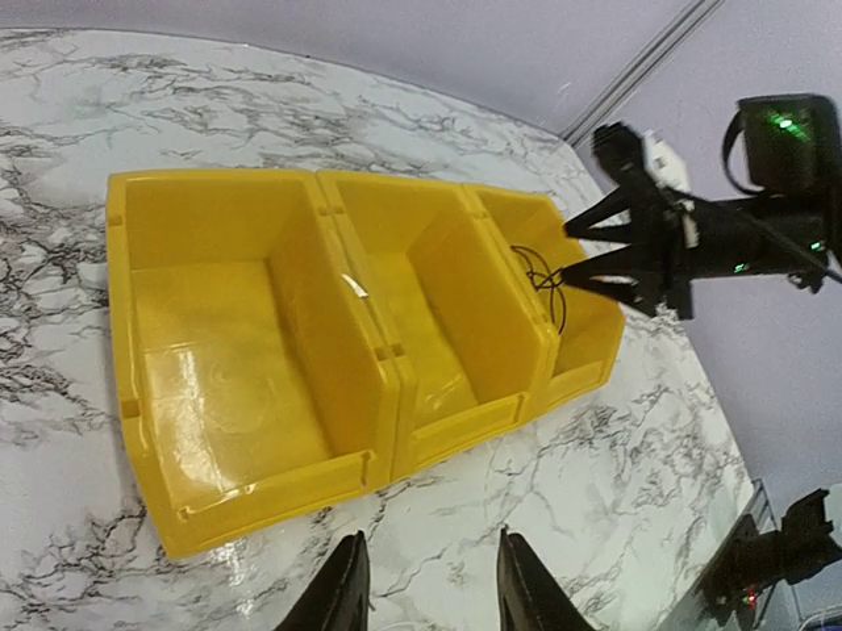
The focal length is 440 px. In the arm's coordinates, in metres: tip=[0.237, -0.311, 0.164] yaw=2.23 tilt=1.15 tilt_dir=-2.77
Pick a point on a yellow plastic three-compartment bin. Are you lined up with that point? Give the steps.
Yellow plastic three-compartment bin: at (329, 331)
Where the gripper would land if lowered straight down: (275, 575)
Error right in the image ~ -0.003 m
Error up in the image ~ 0.121 m
Image right, in the arm's axes = (cos(yaw), sin(yaw)) = (cos(2.23), sin(2.23)) = (-0.612, 0.790)
Image up, in the arm's axes = (-sin(yaw), cos(yaw)) = (-0.790, -0.612)
Move = error right * image right + error up * image up = -0.003 * (-0.612, 0.790) + 0.121 * (-0.790, -0.612) = (-0.094, -0.076) m
Goal = tip + move = (0.237, -0.311) + (-0.094, -0.076) = (0.143, -0.387) m
Length of the move = sqrt((-0.094)**2 + (-0.076)**2) = 0.121 m
Lined up (within 0.02 m)? 0.121 >= 0.02, so no
